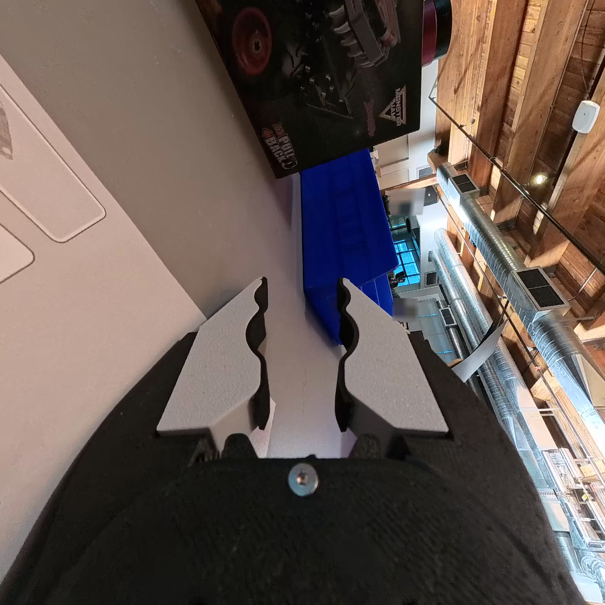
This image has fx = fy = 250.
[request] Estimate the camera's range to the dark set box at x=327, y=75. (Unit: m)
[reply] ~0.196 m.
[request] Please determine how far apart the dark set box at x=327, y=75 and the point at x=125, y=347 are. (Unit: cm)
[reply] ~23.4 cm.
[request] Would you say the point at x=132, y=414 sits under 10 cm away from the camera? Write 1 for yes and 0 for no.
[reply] 1
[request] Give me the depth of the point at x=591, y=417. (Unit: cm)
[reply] ~242.0 cm.
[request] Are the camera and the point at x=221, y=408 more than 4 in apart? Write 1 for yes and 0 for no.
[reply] 0
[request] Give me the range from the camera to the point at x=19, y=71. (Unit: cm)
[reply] ~6.4 cm.
